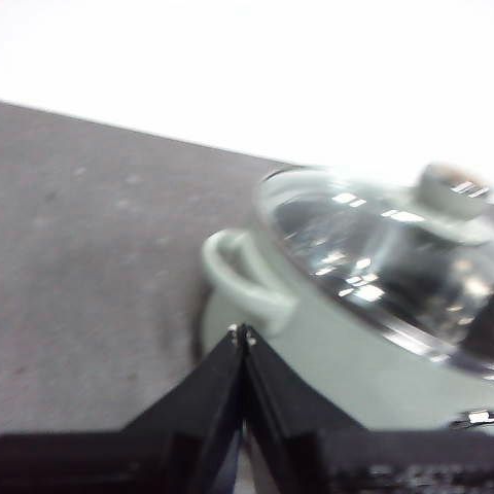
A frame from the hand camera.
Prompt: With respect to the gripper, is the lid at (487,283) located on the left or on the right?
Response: right

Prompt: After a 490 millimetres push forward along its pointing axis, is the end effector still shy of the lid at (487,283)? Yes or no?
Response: no

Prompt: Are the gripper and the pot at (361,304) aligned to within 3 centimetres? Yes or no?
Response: no

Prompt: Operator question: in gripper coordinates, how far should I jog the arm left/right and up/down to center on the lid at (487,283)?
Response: 19.7 centimetres right / 8.8 centimetres down

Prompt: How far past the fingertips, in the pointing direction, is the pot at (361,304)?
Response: 9.6 centimetres

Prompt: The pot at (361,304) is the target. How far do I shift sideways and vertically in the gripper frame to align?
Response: 6.0 centimetres right / 3.7 centimetres down

